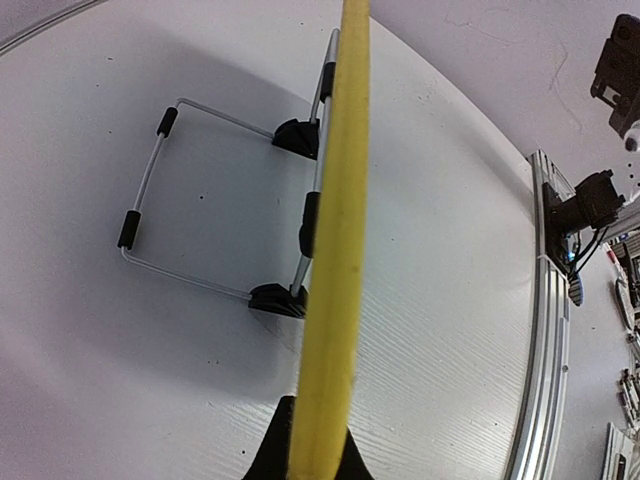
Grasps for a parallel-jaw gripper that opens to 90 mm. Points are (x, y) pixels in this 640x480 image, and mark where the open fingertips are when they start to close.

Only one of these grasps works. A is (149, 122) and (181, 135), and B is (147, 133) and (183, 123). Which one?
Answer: A

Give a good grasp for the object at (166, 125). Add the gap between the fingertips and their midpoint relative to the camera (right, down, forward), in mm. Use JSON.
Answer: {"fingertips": [[151, 118], [184, 129]], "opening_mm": 32, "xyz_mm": [-125, -95, 268]}

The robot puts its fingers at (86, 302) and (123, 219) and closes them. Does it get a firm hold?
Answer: No

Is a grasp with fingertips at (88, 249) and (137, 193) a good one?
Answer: No

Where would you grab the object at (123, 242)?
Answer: [[109, 226], [151, 239]]

